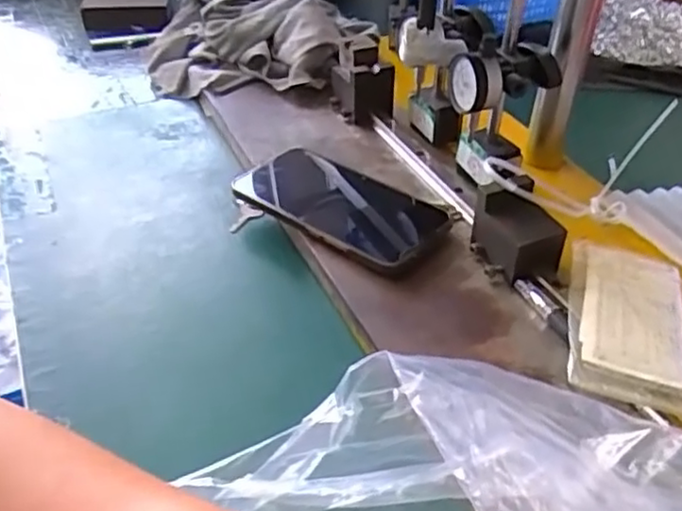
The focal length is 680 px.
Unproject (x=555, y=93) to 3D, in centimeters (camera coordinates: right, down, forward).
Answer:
(16.8, -12.7, 52.1)

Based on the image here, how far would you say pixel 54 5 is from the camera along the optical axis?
3.095 feet

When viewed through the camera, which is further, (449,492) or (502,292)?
(502,292)

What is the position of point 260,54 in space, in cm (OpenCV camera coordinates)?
(-7.9, -19.9, 68.8)

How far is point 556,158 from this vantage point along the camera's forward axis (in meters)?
0.562

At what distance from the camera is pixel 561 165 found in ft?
1.845

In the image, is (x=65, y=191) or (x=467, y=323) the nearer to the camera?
(x=467, y=323)

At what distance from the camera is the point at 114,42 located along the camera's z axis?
81.3cm

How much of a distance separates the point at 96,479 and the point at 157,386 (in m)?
0.128

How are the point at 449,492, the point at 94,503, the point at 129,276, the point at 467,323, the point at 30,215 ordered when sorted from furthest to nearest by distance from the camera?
the point at 30,215
the point at 129,276
the point at 467,323
the point at 449,492
the point at 94,503

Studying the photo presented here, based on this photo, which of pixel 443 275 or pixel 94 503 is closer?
pixel 94 503

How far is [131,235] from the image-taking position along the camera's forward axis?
1.763 feet

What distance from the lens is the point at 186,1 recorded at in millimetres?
791

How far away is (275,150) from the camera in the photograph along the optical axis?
23.24 inches

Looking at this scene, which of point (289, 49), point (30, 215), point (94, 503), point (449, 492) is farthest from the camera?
point (289, 49)

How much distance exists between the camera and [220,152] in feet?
2.081

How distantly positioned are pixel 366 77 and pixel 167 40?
27.9 cm

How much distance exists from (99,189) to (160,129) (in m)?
0.104

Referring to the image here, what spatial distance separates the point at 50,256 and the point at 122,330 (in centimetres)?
10.7

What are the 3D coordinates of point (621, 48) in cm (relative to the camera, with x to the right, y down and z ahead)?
(32.6, -24.1, 77.0)

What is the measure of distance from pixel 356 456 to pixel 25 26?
83.7 cm

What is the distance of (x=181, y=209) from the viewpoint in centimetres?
56.0

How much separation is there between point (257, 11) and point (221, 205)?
0.256 metres
